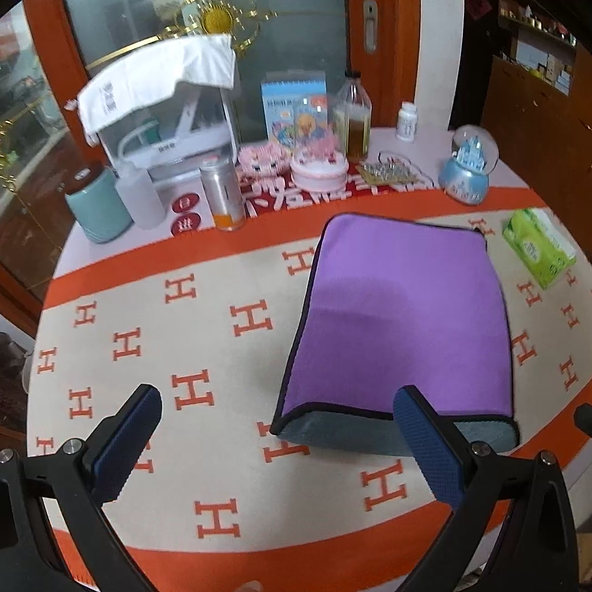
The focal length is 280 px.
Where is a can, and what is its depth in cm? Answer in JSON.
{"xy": [224, 196], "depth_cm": 37.6}
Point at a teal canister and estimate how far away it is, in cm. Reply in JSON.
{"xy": [99, 210], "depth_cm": 39.9}
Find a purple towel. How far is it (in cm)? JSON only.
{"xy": [404, 314], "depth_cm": 31.8}
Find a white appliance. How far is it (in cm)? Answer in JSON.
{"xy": [167, 119], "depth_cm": 39.8}
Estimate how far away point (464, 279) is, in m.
0.331
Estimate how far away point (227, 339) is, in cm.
33.1
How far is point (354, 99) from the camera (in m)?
0.397
